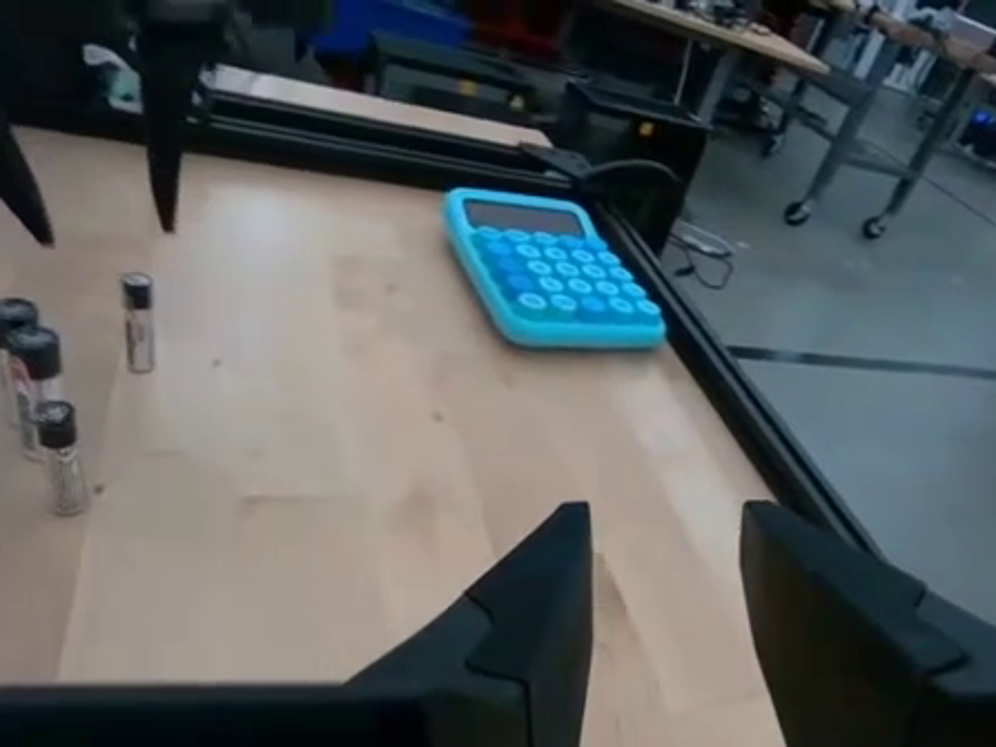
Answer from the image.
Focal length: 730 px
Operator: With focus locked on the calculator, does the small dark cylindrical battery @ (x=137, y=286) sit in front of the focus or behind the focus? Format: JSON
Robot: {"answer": "in front of the focus"}
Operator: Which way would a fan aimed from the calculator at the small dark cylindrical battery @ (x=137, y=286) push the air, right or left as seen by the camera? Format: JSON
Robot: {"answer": "left"}
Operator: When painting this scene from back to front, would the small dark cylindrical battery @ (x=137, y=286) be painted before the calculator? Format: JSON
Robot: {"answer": "no"}
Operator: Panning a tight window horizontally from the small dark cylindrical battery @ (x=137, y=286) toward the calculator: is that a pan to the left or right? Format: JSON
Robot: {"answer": "right"}
